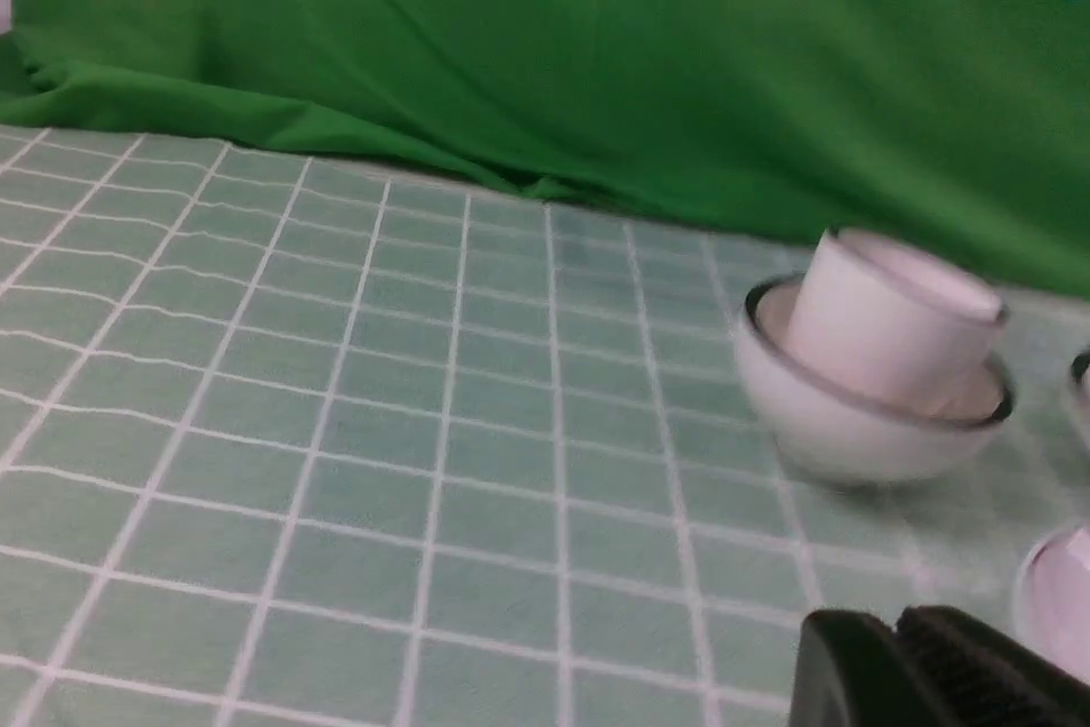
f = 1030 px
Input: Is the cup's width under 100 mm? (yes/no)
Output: Yes.
